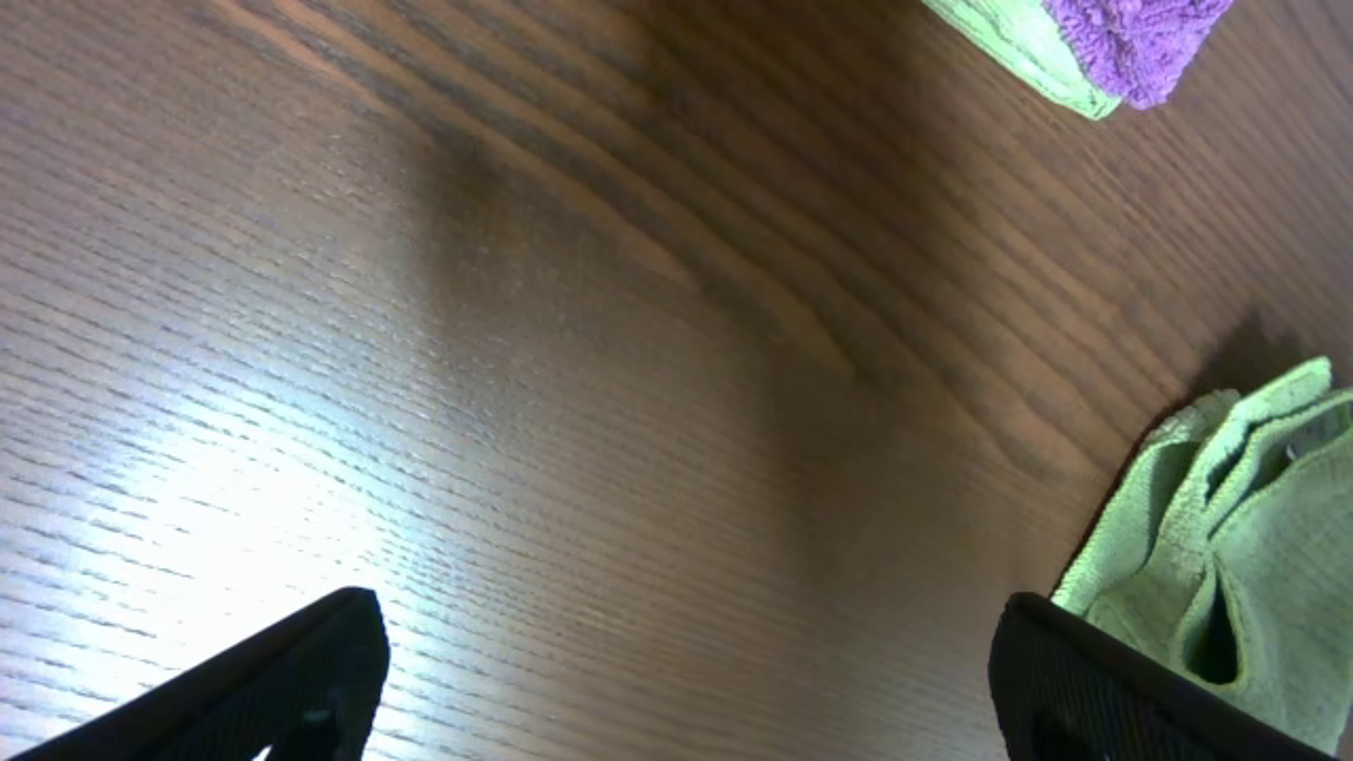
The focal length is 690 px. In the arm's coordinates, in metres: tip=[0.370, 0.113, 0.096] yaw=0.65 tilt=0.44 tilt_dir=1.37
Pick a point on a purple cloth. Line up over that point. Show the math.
Purple cloth: at (1134, 39)
Going straight down, the gripper lands at: (551, 439)
Gap right in the image ≈ 0.152 m
Gap up in the image ≈ 0.111 m
Image right, in the arm's axes = (cos(yaw), sin(yaw)) = (cos(0.65), sin(0.65)) = (0.796, 0.605)
Image up, in the arm's axes = (-sin(yaw), cos(yaw)) = (-0.605, 0.796)
Move = gap right × image right + gap up × image up = 0.152 × (0.796, 0.605) + 0.111 × (-0.605, 0.796) = (0.054, 0.180) m
New position = tip + move = (0.370, 0.113) + (0.054, 0.180) = (0.424, 0.293) m
Distance to move = √(0.054² + 0.180²) = 0.188 m
Already lined up (within 0.02 m)? 0.188 ≥ 0.02, so no
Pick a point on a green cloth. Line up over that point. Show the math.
Green cloth: at (1210, 573)
Going straight down, the gripper lands at: (551, 439)
Gap right in the image ≈ 0.253 m
Gap up in the image ≈ -0.069 m
Image right, in the arm's axes = (cos(yaw), sin(yaw)) = (cos(0.65), sin(0.65)) = (0.796, 0.605)
Image up, in the arm's axes = (-sin(yaw), cos(yaw)) = (-0.605, 0.796)
Move = gap right × image right + gap up × image up = 0.253 × (0.796, 0.605) + (-0.069) × (-0.605, 0.796) = (0.243, 0.098) m
New position = tip + move = (0.370, 0.113) + (0.243, 0.098) = (0.613, 0.211) m
Distance to move = √(0.243² + 0.098²) = 0.262 m
Already lined up (within 0.02 m)? 0.262 ≥ 0.02, so no
